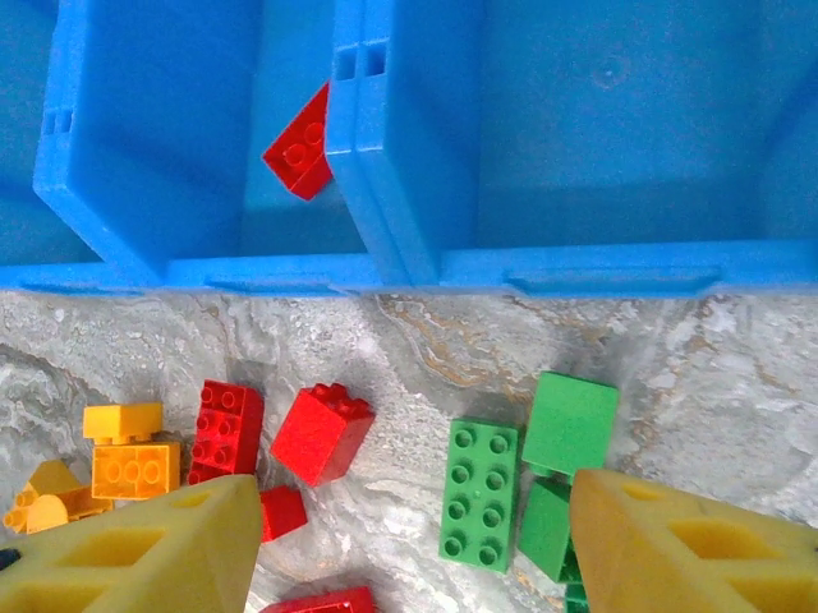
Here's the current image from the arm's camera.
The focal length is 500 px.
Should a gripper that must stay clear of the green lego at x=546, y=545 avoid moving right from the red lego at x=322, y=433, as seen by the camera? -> yes
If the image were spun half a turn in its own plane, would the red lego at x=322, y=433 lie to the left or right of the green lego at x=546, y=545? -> right
